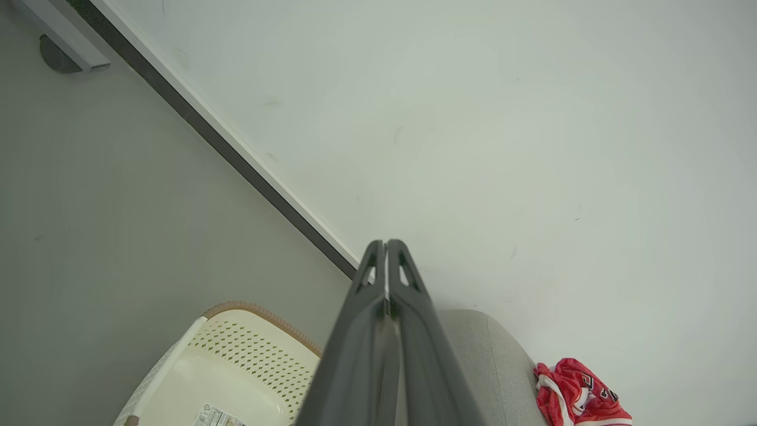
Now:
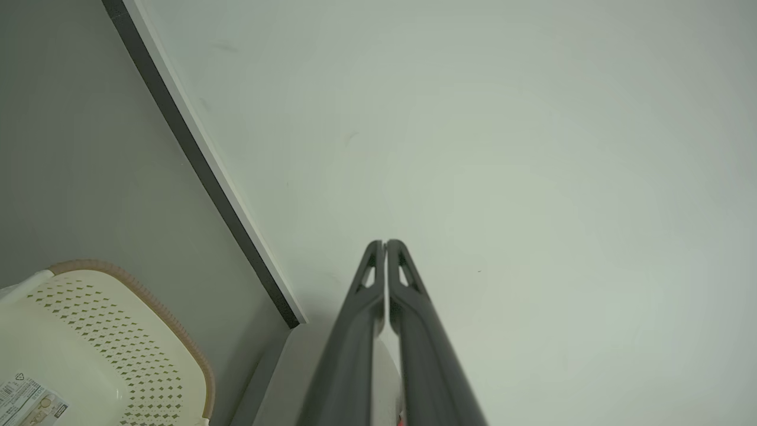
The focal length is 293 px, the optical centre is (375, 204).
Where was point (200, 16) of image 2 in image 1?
[243, 87]
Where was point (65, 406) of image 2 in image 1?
[243, 425]
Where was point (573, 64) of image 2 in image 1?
out of view
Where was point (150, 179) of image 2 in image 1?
[252, 231]
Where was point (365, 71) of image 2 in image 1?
[389, 69]
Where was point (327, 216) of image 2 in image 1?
[404, 214]
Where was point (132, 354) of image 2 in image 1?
[281, 373]
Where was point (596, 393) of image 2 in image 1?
out of view
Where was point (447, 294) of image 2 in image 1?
[553, 255]
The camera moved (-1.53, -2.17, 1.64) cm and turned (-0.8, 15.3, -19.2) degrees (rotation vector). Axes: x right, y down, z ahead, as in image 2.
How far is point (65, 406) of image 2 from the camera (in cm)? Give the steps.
Match in image 1: (243, 425)
Lens distortion: too large to triangulate
Estimated depth: about 32.6 cm
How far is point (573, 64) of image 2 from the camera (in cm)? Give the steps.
Match in image 1: out of view, so can't triangulate
Estimated depth: about 45.0 cm
